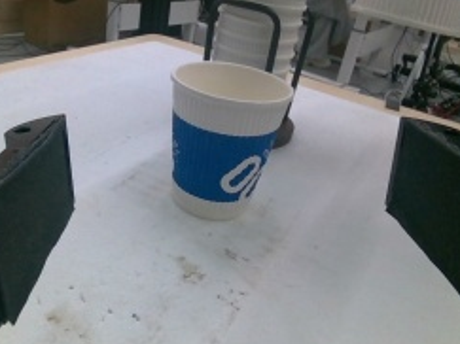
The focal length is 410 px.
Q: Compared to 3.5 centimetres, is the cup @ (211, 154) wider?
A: yes
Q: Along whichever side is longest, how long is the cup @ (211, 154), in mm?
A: It comes to about 111 millimetres.
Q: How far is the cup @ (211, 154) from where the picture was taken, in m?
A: Its depth is about 0.25 metres.
